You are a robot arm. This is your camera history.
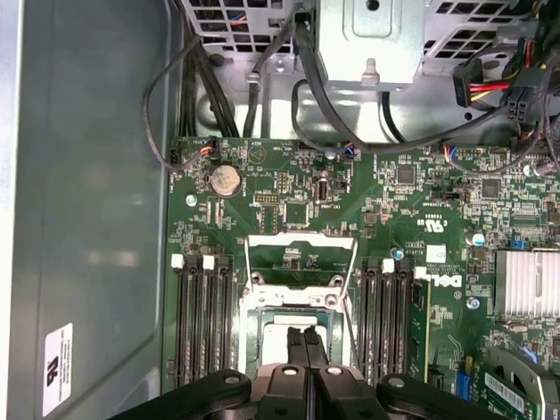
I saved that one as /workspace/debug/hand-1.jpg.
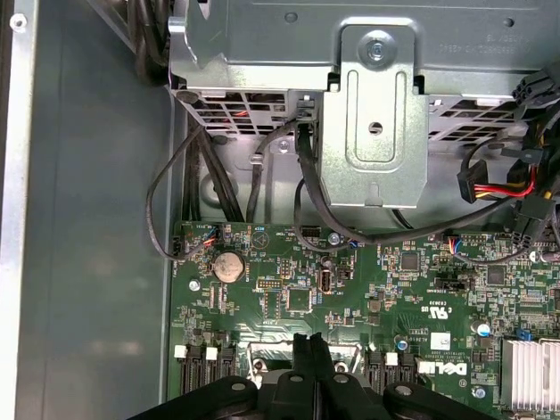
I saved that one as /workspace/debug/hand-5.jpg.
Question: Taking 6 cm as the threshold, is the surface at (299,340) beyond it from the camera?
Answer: Yes

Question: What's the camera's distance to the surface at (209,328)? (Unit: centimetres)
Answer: 24.3 cm

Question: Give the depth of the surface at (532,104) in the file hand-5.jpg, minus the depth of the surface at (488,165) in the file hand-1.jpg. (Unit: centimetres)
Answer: -8.1 cm

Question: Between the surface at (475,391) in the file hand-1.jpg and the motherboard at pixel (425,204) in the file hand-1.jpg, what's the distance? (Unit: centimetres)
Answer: 12.4 cm

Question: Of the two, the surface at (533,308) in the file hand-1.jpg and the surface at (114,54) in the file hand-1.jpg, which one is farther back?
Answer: The surface at (533,308) in the file hand-1.jpg

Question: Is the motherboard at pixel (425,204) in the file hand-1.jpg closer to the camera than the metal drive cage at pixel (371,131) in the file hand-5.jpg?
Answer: No

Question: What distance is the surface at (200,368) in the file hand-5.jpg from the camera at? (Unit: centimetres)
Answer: 23.8 cm

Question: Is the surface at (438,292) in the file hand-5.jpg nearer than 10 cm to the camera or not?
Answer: No

